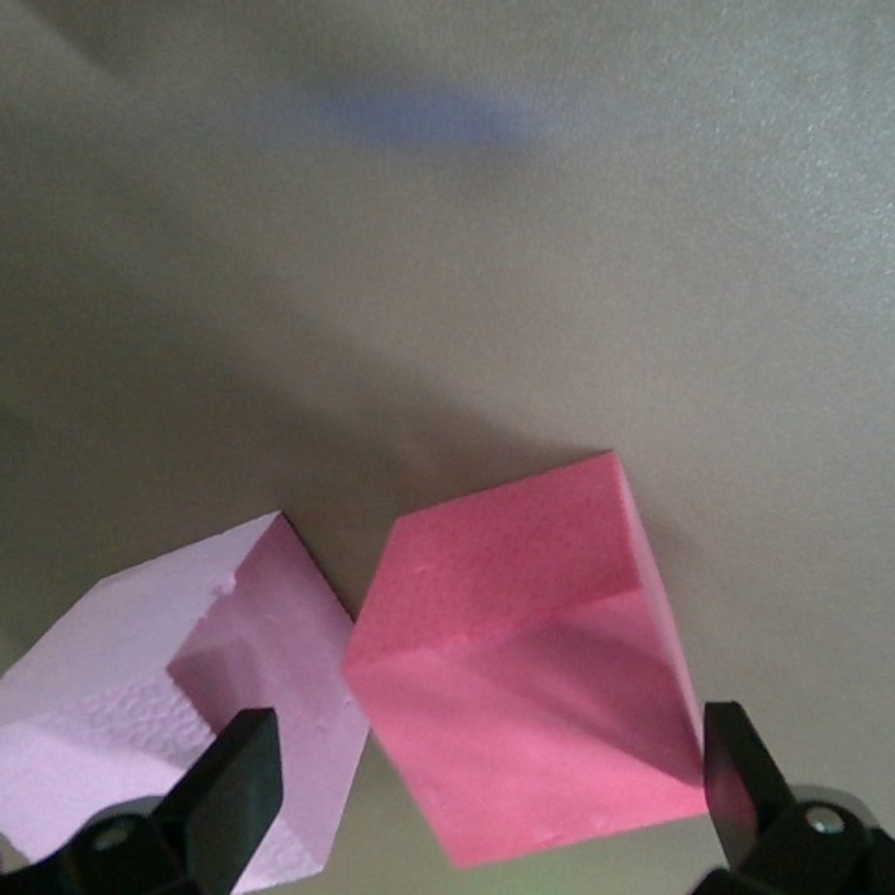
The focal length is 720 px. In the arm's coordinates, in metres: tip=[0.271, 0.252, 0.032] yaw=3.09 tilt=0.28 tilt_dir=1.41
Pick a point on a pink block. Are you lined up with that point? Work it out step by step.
Pink block: at (519, 679)
Going straight down, the gripper lands at: (493, 713)
Offset right in the picture ≈ 0.008 m
Offset up in the picture ≈ 0.024 m
Picture right, in the arm's axes = (cos(yaw), sin(yaw)) = (cos(3.09), sin(3.09)) = (-0.999, 0.052)
Picture up, in the arm's axes = (-sin(yaw), cos(yaw)) = (-0.052, -0.999)
Move = offset right × picture right + offset up × picture up = 0.008 × (-0.999, 0.052) + 0.024 × (-0.052, -0.999) = (-0.009, -0.024) m
New position = tip + move = (0.271, 0.252) + (-0.009, -0.024) = (0.262, 0.228) m
Distance to move = √((-0.009)² + (-0.024)²) = 0.026 m
Lined up (within 0.02 m)? 0.026 ≥ 0.02, so no
